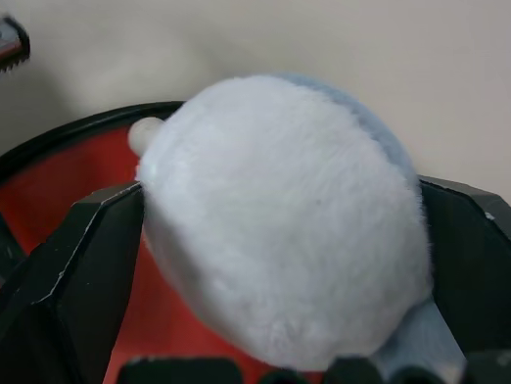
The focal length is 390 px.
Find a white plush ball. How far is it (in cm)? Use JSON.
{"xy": [285, 229], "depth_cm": 7.7}
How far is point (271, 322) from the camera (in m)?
0.076
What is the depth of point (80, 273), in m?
0.063
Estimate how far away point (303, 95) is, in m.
0.090
